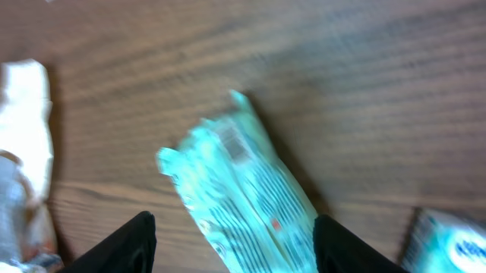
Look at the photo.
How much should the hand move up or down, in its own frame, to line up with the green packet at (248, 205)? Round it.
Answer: down by 3 cm
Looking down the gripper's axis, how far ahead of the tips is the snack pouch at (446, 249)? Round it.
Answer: 3 cm
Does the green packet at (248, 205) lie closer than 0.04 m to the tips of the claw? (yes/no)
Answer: no
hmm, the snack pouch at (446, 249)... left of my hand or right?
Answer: right
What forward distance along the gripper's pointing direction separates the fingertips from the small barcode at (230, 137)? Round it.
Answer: 6 cm
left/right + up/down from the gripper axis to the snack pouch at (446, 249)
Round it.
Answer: right by 12 cm, down by 5 cm
